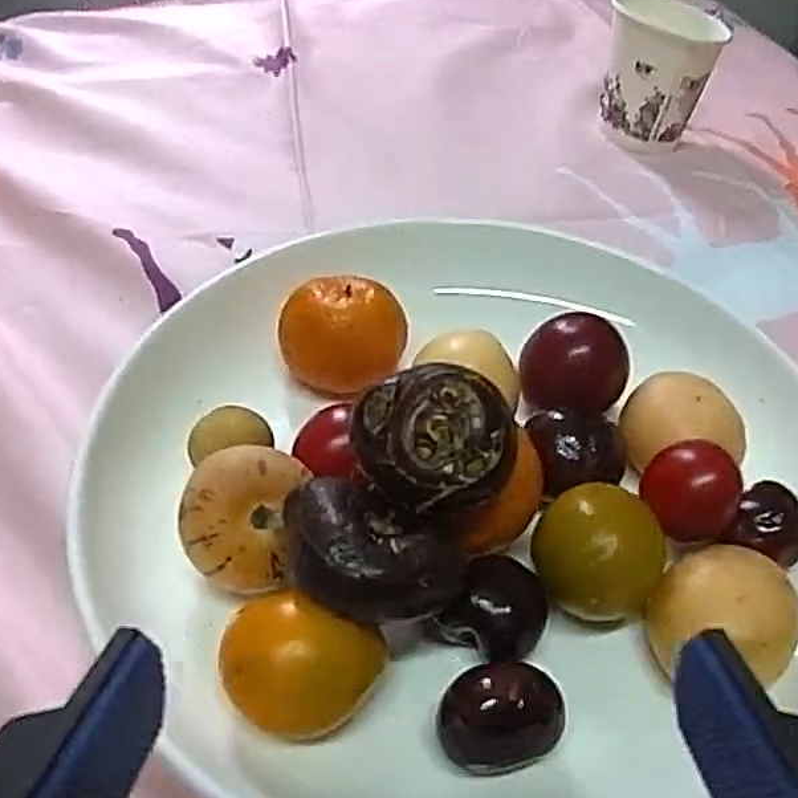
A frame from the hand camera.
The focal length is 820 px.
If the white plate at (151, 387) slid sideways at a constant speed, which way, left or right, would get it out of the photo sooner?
left

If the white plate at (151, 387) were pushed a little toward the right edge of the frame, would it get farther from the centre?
no

